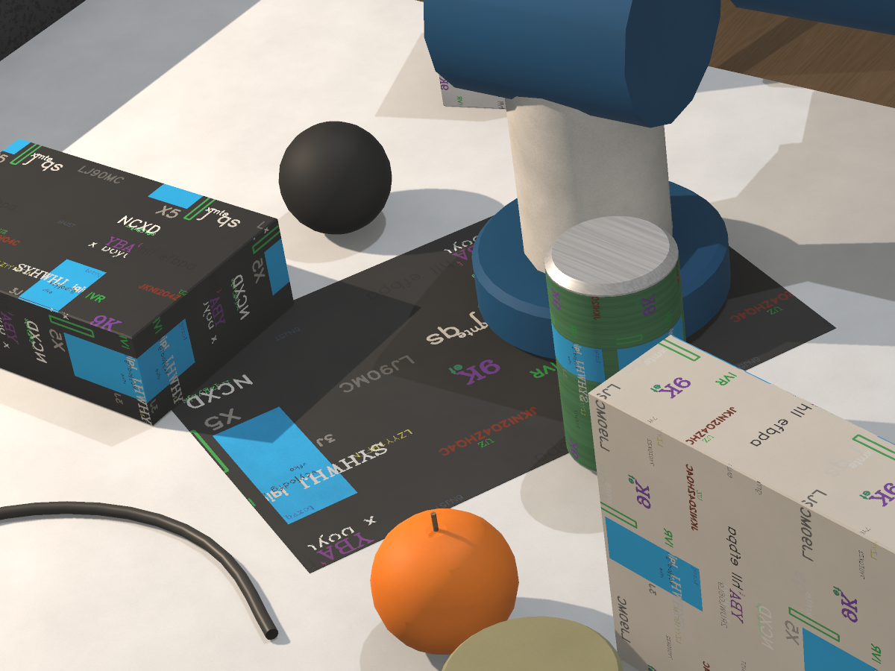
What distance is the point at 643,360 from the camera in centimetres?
110.4

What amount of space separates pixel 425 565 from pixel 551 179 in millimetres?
263

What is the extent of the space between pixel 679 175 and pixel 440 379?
229mm

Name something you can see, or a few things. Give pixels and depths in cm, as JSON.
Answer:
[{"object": "ball", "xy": [335, 177], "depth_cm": 145.7}]

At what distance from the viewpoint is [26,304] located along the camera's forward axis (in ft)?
4.525

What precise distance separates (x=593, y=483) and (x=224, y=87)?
0.492m

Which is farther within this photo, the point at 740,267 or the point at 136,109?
the point at 136,109

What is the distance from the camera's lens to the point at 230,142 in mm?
1602

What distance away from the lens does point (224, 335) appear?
140.2 cm

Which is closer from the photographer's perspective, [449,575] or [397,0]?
[449,575]

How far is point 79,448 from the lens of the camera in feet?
4.478

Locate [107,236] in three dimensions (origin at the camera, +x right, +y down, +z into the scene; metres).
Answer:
(-0.191, -0.055, 1.419)

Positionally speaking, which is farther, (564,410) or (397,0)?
(397,0)

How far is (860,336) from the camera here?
1.360 metres

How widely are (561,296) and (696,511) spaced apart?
189 millimetres

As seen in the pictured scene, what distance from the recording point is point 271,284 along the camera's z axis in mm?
1425

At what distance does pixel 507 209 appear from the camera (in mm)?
1437

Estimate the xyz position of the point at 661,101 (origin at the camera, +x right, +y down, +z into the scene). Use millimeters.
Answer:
(109, -120, 1293)
